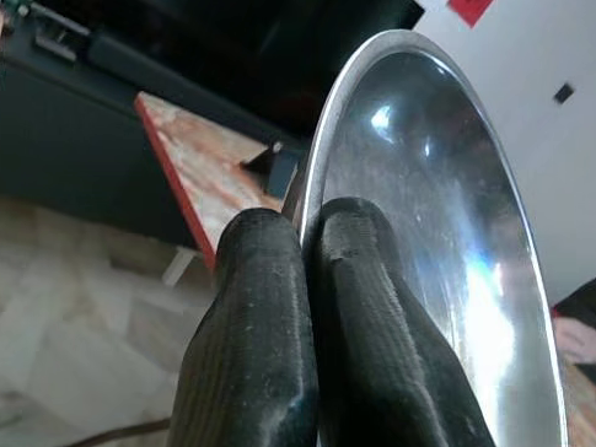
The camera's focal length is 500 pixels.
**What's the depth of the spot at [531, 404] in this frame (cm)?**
22.0 cm

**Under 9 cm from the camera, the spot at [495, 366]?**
no

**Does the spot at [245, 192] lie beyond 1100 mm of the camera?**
no

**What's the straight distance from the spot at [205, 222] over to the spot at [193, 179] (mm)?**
103 mm

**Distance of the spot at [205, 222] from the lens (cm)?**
55.7 cm

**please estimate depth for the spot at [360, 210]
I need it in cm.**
9.7 cm

